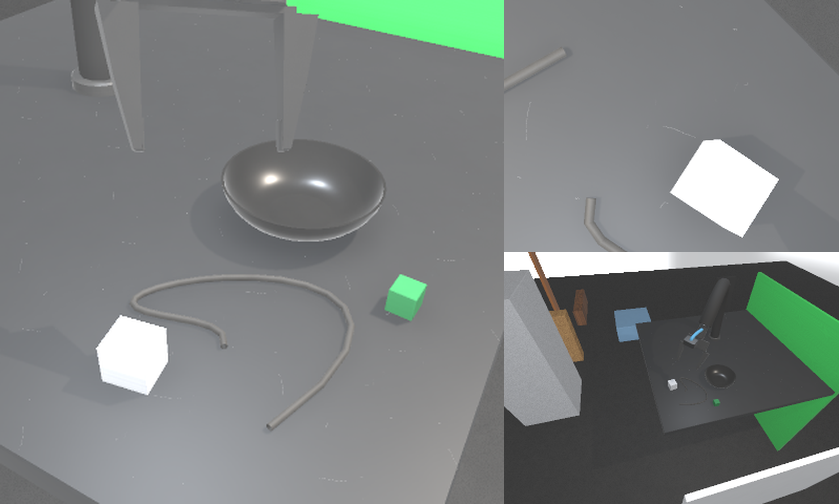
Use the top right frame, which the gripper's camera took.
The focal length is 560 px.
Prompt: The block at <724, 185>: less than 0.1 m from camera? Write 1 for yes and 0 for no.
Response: 0

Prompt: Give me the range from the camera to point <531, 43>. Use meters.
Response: 0.353 m

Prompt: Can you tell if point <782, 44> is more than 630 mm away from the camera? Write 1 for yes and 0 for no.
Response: 0

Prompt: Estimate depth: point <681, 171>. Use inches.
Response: 14.4 in

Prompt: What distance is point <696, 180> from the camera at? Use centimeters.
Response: 32.6 cm

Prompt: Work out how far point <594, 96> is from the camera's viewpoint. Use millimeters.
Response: 358 mm

